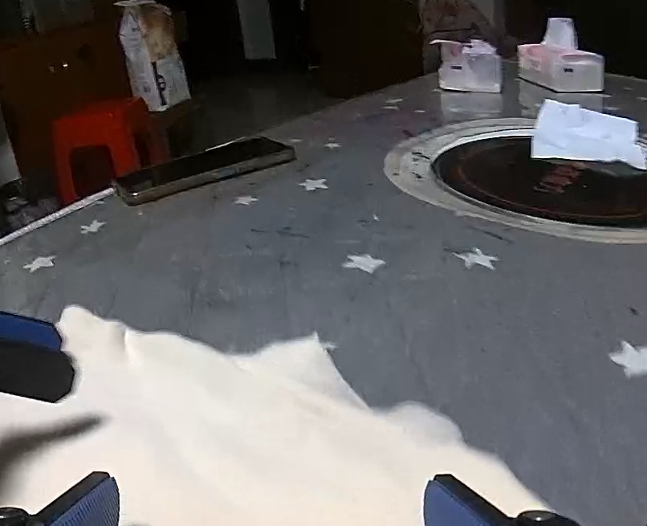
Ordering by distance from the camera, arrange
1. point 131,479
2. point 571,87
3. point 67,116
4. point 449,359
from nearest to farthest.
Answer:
1. point 131,479
2. point 449,359
3. point 571,87
4. point 67,116

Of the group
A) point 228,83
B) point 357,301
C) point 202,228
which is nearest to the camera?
point 357,301

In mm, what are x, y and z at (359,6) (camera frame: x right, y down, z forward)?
(263, -1724, 3739)

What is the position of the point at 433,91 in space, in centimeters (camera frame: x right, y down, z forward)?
(15.4, -24.0, 80.3)

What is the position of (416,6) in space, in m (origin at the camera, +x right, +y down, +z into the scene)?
(0.701, -1.895, 4.073)

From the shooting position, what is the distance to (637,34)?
401.7 centimetres

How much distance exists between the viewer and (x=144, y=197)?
0.492 m

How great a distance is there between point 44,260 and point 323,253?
0.684 feet

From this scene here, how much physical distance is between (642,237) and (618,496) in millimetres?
241

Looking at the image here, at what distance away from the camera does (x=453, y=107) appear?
0.720 meters

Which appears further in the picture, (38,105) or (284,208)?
(38,105)

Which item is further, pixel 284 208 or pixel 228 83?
pixel 228 83

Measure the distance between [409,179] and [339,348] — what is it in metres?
0.245

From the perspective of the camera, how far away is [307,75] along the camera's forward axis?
4.508 meters

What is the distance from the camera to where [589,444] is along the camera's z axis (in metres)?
0.209

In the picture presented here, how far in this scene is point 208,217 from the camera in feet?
1.467

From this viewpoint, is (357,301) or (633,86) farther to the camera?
(633,86)

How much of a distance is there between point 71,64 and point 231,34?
9.771 ft

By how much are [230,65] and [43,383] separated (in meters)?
5.023

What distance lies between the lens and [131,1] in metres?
2.146

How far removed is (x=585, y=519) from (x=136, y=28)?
232.4 centimetres

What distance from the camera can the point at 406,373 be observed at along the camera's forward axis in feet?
0.849

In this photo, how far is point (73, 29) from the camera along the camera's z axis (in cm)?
208.8
